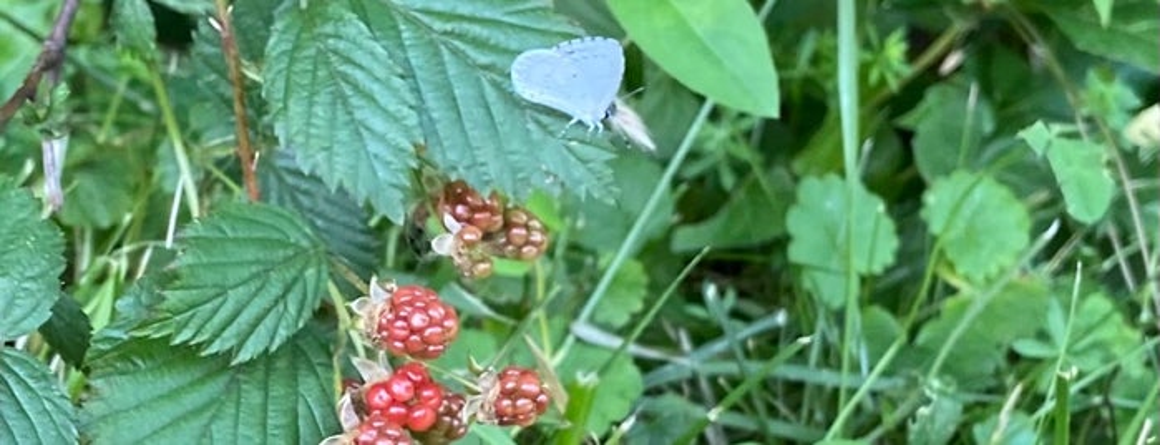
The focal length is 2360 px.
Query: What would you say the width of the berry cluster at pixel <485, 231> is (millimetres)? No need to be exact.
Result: 16 millimetres
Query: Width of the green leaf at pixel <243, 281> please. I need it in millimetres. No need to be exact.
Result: 21 millimetres
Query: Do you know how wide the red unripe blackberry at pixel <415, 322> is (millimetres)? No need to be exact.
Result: 12 millimetres
